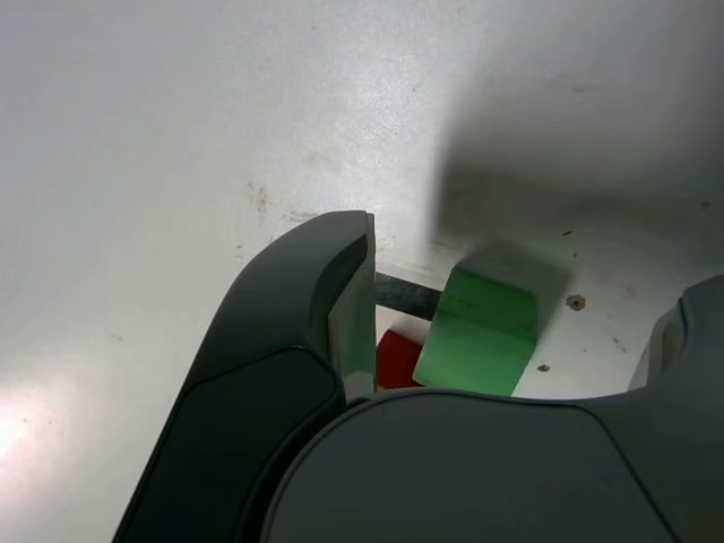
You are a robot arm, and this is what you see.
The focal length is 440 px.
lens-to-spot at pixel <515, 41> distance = 157 mm
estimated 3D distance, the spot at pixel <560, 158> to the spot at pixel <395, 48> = 77 mm
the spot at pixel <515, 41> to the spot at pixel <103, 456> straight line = 442 mm
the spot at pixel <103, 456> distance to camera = 389 mm
